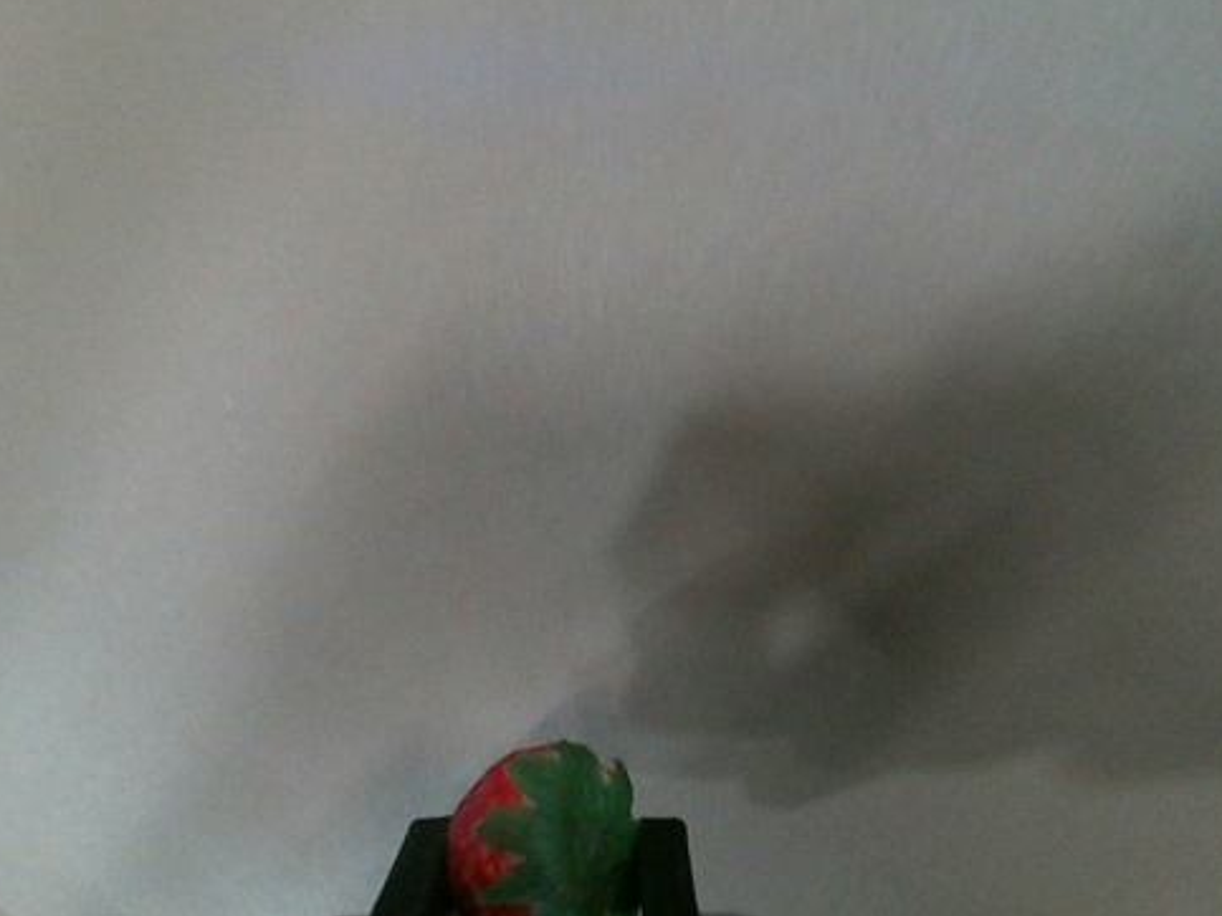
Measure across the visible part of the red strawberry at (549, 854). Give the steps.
Real size ≈ 2.6 cm
Endpoints: (449, 854), (633, 854)
Size in the image = 633 - 449 = 184 px
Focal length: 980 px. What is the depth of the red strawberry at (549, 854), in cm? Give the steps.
Distance = focal length * real size / size in the image = 980 * 2.6 / 184 = 13.8 cm
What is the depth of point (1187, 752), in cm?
14.4
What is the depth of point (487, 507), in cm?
16.8
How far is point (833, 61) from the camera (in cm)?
12.3
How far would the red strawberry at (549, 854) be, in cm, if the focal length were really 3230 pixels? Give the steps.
Distance = focal length * real size / size in the image = 3230 * 2.6 / 184 = 45.6 cm
